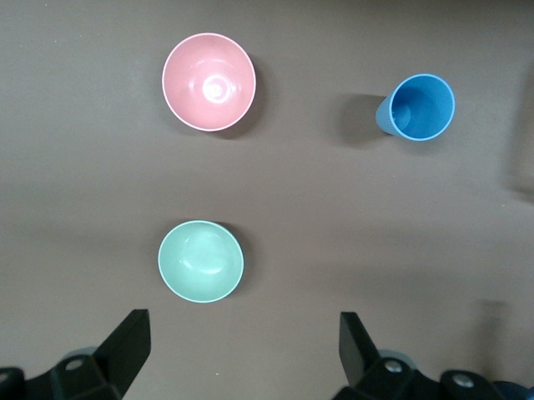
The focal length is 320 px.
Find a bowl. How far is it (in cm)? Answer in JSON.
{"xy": [209, 81], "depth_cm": 50.9}
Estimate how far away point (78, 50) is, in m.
0.518
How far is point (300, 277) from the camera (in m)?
0.561
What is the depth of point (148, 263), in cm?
56.9
